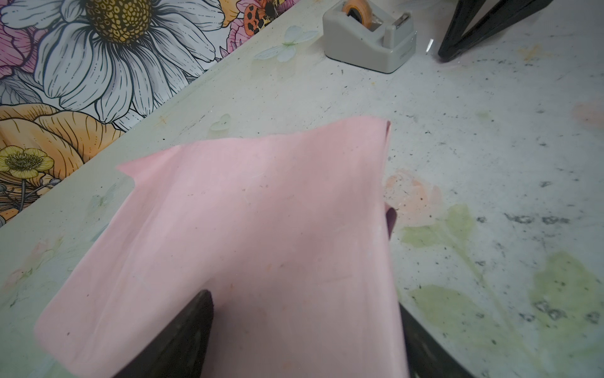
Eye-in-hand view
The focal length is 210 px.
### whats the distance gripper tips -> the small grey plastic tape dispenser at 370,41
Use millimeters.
276

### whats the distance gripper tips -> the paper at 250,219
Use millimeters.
45

